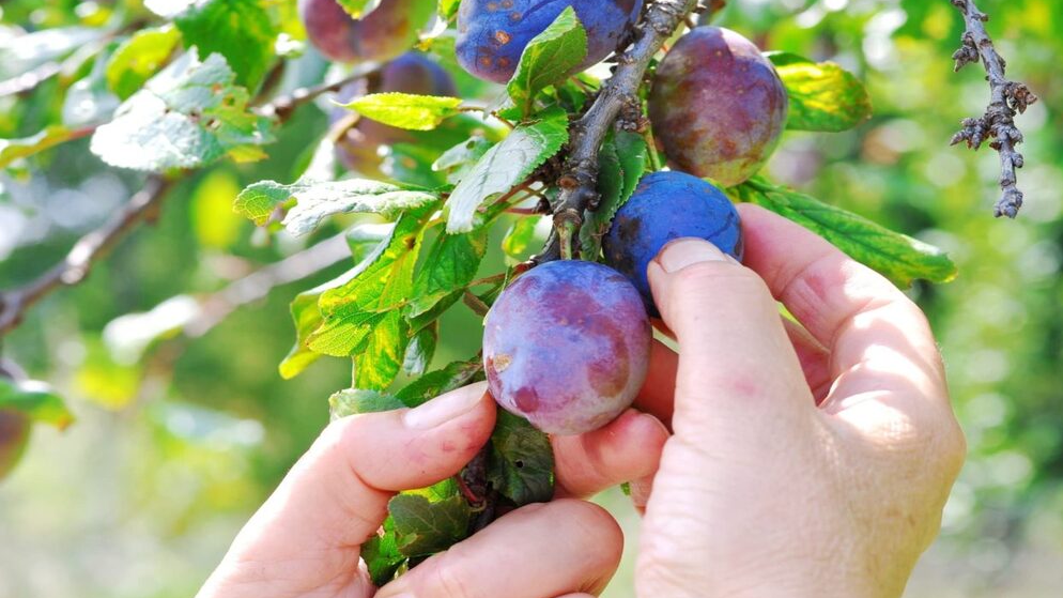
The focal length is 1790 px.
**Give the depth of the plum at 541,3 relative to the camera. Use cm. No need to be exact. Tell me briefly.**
39cm.

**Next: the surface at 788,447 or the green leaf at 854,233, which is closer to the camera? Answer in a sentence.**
It's the surface at 788,447.

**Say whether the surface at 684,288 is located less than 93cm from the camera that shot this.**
Yes

